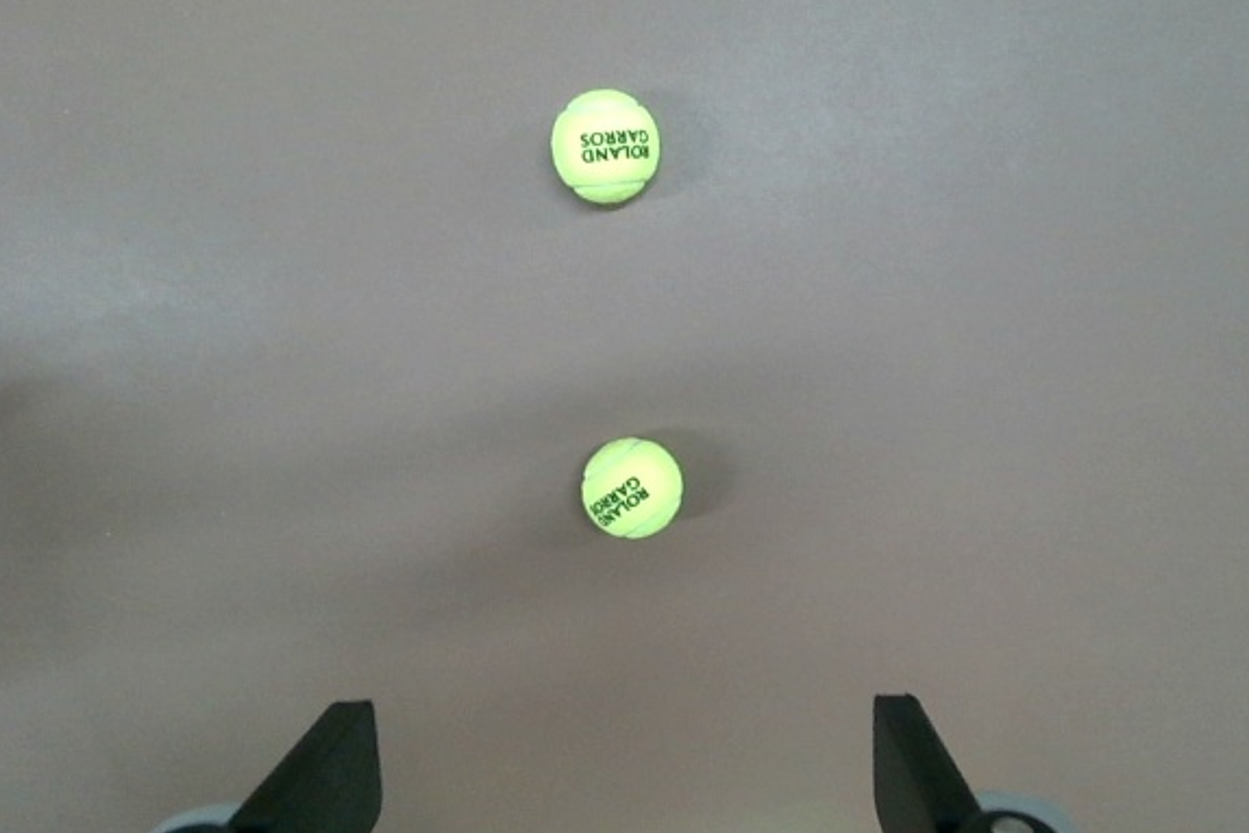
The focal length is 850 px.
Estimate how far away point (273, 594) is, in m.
0.626
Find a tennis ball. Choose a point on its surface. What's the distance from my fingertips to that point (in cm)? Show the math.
Where the fingertips would meet: at (626, 712), depth: about 16.4 cm
Tennis ball: at (606, 146), depth: about 50.5 cm
Forward = object depth - fingertip depth = 50.5 - 16.4 = 34.1 cm
Right of the fingertips: about -3.5 cm
Down from the fingertips: about -21.5 cm
Distance = sqrt(forward^2 + right^2 + down^2) = sqrt(34.1^2 + (-3.5)^2 + (-21.5)^2) = 40.5 cm
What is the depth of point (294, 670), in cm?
63.7
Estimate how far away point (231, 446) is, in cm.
60.5
